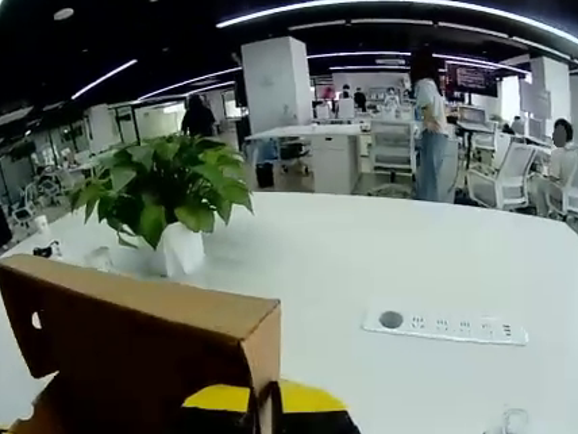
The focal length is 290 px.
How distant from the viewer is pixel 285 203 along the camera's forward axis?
966mm

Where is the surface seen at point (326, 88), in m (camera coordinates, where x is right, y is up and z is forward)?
(0.827, 2.757, 5.644)

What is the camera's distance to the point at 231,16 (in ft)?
11.084

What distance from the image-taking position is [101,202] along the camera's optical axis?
469 millimetres

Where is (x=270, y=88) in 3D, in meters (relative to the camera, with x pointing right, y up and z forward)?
(-0.298, 2.415, 4.955)

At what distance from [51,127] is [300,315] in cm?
634.3

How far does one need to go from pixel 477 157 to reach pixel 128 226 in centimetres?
489.8

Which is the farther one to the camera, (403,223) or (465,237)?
(403,223)

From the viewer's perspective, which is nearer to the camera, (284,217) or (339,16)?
(284,217)

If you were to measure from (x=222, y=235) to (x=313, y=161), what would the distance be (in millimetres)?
2569

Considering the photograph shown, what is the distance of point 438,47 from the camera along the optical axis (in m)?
4.560

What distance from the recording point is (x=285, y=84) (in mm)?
4869

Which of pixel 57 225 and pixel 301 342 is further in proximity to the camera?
pixel 57 225

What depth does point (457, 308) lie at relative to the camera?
0.411 meters

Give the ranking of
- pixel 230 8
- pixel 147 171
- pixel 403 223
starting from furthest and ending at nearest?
pixel 230 8 → pixel 403 223 → pixel 147 171

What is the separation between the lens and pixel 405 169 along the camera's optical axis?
286.3 centimetres

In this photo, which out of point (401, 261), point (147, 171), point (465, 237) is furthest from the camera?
point (465, 237)

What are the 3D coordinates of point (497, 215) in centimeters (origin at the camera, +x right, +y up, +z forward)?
(68.3, 2.5, 75.1)

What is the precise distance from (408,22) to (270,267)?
5482mm

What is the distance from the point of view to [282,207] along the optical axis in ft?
3.038

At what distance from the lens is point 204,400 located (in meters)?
0.077

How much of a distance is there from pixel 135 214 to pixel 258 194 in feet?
2.049

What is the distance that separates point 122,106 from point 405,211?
6056 millimetres
